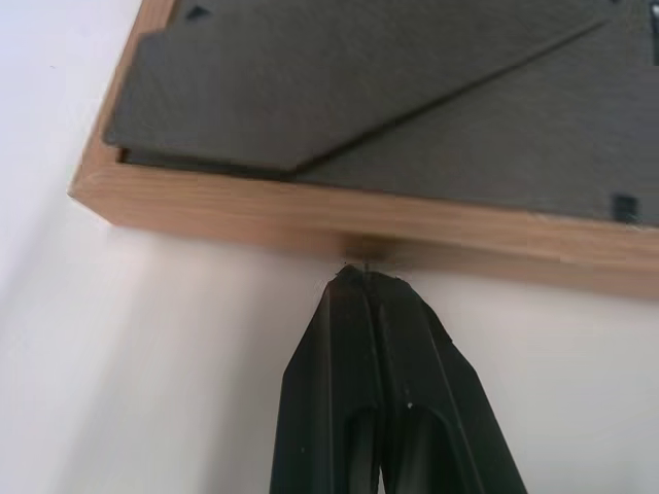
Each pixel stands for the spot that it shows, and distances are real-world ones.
Query: Between pixel [305, 24] and pixel [506, 225], how far is it?
Result: 6.3 cm
Query: Depth estimate for pixel [305, 24], please.
Result: 9.1 cm
Query: In this picture, how far from the camera is pixel [304, 116]?
Result: 8.4 cm
Query: Can you see whether pixel [506, 225] or pixel [158, 377] is farther from the camera?
Result: pixel [158, 377]
Query: Roughly how far is pixel [545, 105] from pixel [163, 99] in the actual scene?
Result: 8.3 cm
Query: For this image, determine the depth of pixel [545, 105].
Result: 8.3 cm
Query: Guess how far pixel [163, 99] is from the lens.
Result: 9.1 cm
Query: If I drew a straight line from pixel [158, 377] to pixel [304, 116], how long would it be?
Result: 7.0 cm
